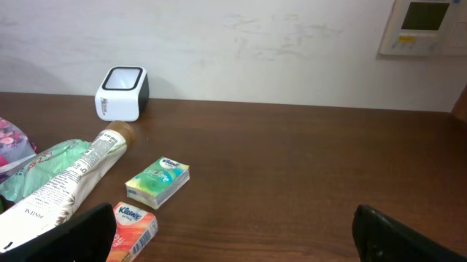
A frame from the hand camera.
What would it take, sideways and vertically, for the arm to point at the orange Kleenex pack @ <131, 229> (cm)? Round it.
11 to the left; 13 down

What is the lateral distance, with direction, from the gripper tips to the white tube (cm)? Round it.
20 to the left

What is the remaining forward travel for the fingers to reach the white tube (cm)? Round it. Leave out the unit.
16

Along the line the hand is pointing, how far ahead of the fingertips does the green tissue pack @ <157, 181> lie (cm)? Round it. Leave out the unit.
18

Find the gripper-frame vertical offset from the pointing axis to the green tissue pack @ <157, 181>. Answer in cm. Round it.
12 down

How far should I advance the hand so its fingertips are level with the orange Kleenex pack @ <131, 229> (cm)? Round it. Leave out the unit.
11

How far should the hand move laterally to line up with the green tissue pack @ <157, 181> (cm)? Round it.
10 to the left

